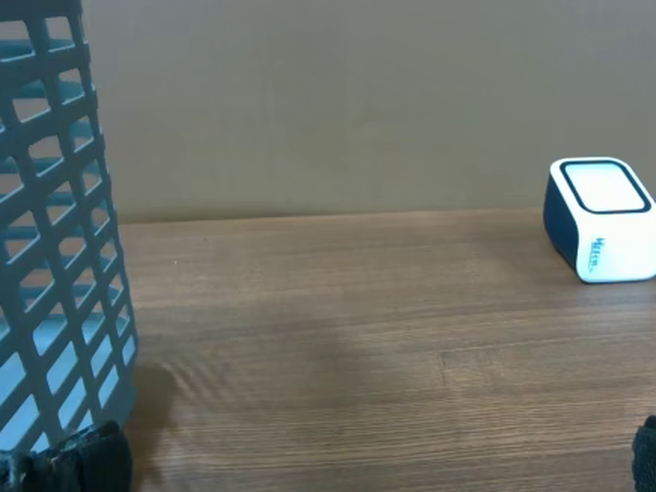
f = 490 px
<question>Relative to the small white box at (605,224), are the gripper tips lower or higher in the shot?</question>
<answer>lower</answer>
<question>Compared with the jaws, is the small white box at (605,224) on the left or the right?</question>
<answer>right</answer>
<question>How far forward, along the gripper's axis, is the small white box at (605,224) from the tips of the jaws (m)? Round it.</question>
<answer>0.35</answer>
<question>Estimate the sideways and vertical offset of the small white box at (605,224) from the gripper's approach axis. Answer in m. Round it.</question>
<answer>right by 0.20, down by 0.09</answer>
